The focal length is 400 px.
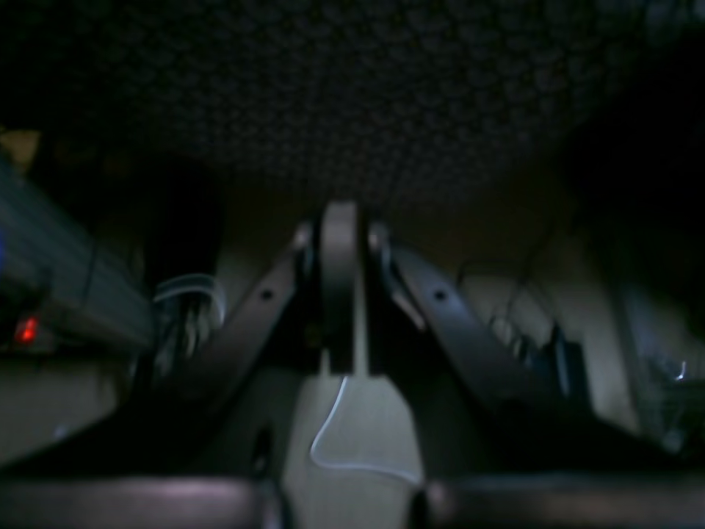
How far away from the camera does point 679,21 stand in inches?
9.33

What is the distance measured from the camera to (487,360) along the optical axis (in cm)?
6.4

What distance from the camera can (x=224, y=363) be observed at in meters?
0.07

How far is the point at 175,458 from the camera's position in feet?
0.16

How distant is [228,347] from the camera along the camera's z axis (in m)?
0.07

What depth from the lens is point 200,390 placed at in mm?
59

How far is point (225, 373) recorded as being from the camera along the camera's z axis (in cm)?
6.3

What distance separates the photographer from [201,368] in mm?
64

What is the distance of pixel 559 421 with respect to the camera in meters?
0.05
